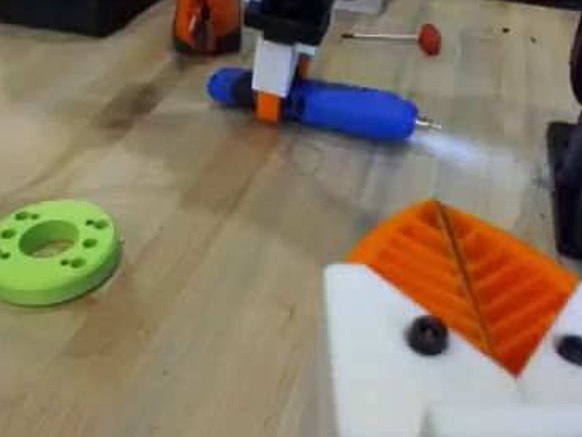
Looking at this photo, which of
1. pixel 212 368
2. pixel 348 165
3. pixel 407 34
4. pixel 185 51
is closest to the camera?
pixel 212 368

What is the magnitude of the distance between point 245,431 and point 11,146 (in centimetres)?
35.0

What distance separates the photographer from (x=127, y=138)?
52.9 cm

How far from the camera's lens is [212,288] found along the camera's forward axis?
0.39 metres

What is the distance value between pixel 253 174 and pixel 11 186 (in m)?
0.20

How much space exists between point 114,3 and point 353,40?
11.85 inches

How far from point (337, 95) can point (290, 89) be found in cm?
4.6

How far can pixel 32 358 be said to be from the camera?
34.0 cm

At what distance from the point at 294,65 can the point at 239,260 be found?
19.6 cm

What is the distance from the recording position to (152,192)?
0.47m

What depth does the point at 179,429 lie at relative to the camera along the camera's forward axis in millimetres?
309

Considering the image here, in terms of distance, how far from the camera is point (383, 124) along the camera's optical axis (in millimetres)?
528

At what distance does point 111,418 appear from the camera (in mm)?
313

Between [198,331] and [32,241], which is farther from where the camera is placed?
[32,241]

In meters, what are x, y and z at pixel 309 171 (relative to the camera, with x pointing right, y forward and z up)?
(0.016, 0.500, 0.041)

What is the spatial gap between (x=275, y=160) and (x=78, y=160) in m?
0.17

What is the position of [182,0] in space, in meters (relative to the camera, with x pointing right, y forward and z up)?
(-0.122, 0.642, 0.245)

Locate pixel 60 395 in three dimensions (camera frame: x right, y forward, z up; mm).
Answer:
(-127, 323, -97)

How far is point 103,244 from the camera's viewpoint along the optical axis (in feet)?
1.27

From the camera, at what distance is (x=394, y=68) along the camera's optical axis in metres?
0.68

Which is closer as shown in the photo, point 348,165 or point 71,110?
point 348,165

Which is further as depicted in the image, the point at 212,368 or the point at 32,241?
the point at 32,241

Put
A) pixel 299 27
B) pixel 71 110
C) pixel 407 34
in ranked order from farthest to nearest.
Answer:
1. pixel 407 34
2. pixel 71 110
3. pixel 299 27
